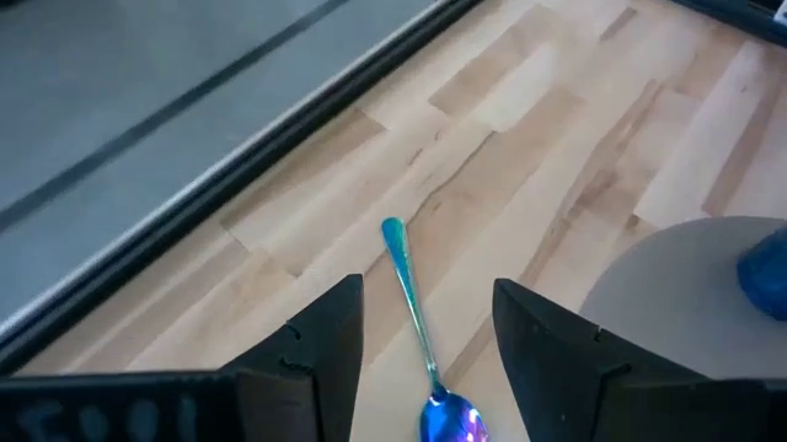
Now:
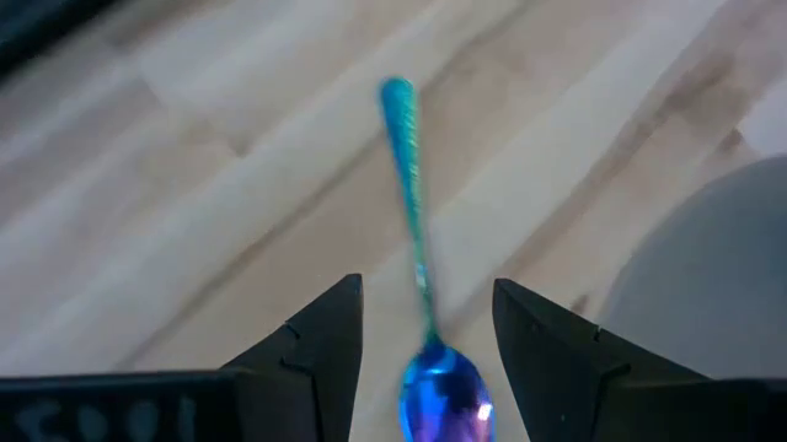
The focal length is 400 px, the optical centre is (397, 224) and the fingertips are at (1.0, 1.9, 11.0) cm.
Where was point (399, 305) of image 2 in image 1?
[408, 367]
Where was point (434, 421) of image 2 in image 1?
[442, 439]
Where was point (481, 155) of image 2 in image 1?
[452, 257]
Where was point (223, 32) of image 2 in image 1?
[285, 207]
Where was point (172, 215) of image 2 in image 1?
[253, 319]
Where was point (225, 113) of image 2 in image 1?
[286, 252]
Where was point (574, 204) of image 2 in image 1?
[526, 278]
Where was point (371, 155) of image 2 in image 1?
[379, 267]
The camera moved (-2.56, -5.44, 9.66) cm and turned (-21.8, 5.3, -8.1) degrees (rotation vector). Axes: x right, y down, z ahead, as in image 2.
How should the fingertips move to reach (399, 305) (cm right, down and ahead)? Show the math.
Match in image 1: (408, 367)
Lens distortion: small
Without the rotation = (408, 367) rotated by (21.8, -5.3, 8.1) degrees = (362, 207)
Disparity in y = 207 − 305 = -98 px
Pixels from centre = 207 − 224 = -17 px
Depth = (focal length × move down − pixels from centre × move ahead) ÷ disparity = (400 × (-5.44) − (-17) × 9.66) ÷ (-98) = (-2176 − (-164.22)) ÷ (-98) = -2011.78 ÷ (-98) = 20.5 cm
Right of the camera = (x − centre x) × depth ÷ focal length = (399 − 397) × 20.5 ÷ 400 = 0.1 cm
Down from the camera = (y − centre y) × depth ÷ focal length = (305 − 224) × 20.5 ÷ 400 = 4.2 cm
From the fingertips = (right, down, depth) − fingertips = (0.1, 4.2, 20.5) − (1.0, 1.9, 11.0) = (-0.9, 2.3, 9.5) cm
Between the fingers? no
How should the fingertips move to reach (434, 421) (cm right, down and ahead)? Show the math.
Match in image 1: (442, 439)
Lens distortion: small
Without the rotation = (442, 439) rotated by (21.8, -5.3, 8.1) degrees = (384, 270)
Disparity in y = 270 − 421 = -151 px
Pixels from centre = 270 − 224 = 46 px
Depth = (focal length × move down − pixels from centre × move ahead) ÷ disparity = (400 × (-5.44) − 46 × 9.66) ÷ (-151) = (-2176 − 444.36) ÷ (-151) = -2620.36 ÷ (-151) = 17.4 cm
Right of the camera ≈ 1.7 cm
Down from the camera ≈ 8.7 cm
From the fingertips = (right, down, depth) − fingertips = (1.7, 8.7, 17.4) − (1.0, 1.9, 11.0) = (0.7, 6.8, 6.4) cm
Between the fingers? no
